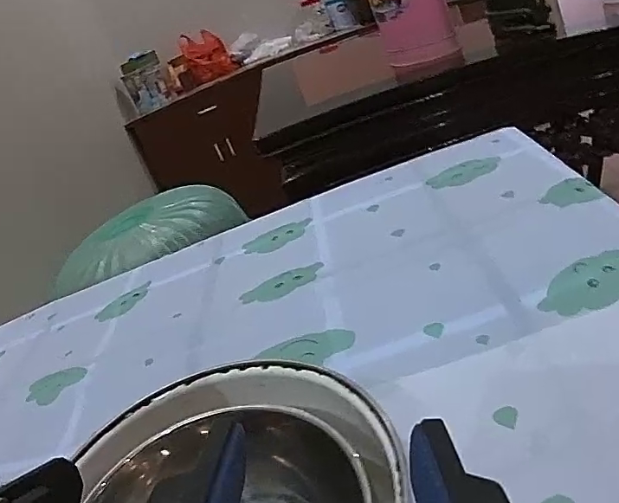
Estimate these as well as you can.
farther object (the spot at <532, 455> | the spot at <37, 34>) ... The spot at <37, 34>
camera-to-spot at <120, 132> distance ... 245.0 centimeters
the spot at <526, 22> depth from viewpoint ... 76.8 centimeters
